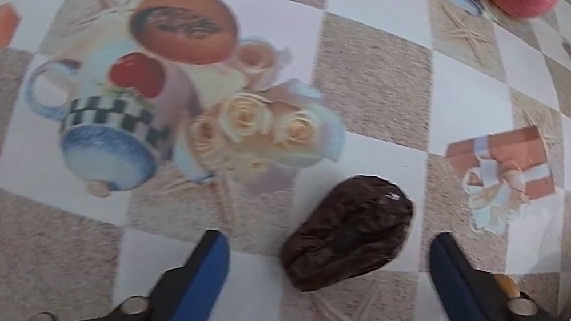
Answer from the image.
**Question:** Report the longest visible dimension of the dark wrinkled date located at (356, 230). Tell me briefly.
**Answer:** around 5.3 cm

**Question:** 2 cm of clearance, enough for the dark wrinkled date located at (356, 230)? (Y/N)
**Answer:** N.

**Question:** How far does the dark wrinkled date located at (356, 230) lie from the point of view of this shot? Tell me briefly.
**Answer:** The depth is 12.2 cm.

